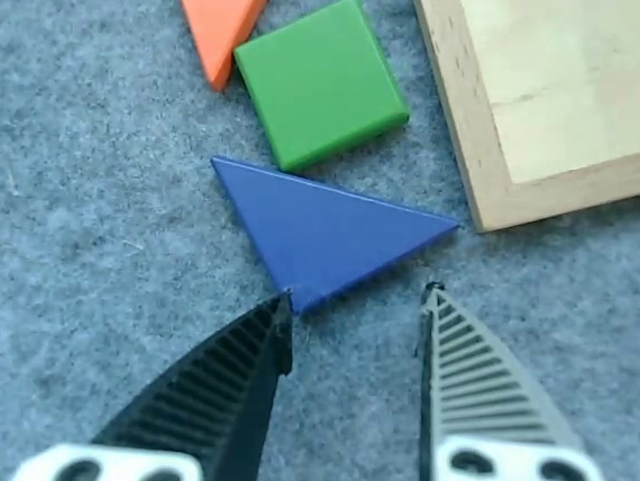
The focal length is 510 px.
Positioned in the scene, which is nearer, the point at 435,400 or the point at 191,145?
the point at 435,400

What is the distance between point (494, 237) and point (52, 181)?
0.120m

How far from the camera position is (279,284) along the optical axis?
12.4 centimetres

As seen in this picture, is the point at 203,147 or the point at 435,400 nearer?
the point at 435,400

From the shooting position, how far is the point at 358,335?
0.427 ft

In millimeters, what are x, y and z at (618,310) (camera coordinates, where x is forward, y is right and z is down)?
(124, 72, 17)

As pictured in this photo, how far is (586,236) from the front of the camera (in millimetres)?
126

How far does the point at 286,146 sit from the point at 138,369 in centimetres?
7.1

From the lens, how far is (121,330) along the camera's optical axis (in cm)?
13.6

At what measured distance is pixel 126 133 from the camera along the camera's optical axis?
0.455 feet

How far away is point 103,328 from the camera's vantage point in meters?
0.136

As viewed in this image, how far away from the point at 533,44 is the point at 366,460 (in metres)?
0.112

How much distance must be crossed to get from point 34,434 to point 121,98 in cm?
9.4

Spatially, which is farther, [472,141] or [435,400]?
[472,141]

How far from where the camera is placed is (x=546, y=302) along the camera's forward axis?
0.126 metres

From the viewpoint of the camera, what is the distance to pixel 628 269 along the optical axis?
4.90 inches

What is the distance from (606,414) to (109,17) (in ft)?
0.543

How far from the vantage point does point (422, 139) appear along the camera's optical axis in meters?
0.131

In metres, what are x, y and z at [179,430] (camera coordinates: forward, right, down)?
(0.083, -0.023, 0.031)

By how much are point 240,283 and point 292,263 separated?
0.018m

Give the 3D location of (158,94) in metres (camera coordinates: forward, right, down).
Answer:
(0.139, -0.044, -0.040)
